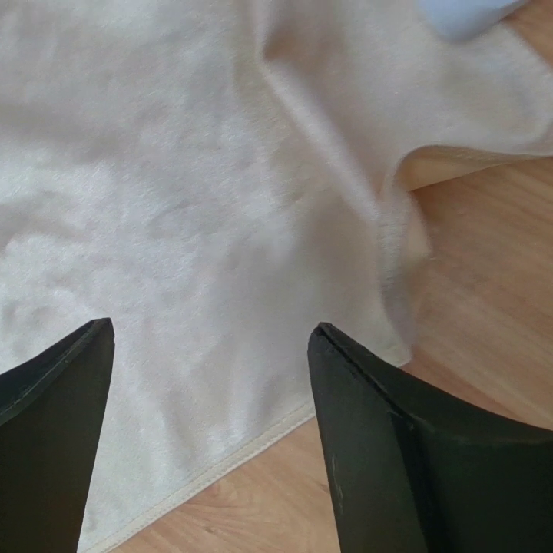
Question: By how much should the gripper move forward to bring its tips level with the cloth at (x=23, y=167), in centimeters? Return JSON.
Answer: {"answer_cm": 9}

Question: Is the cloth at (x=23, y=167) on the gripper's line, within 5 cm? Return JSON.
Answer: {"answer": false}

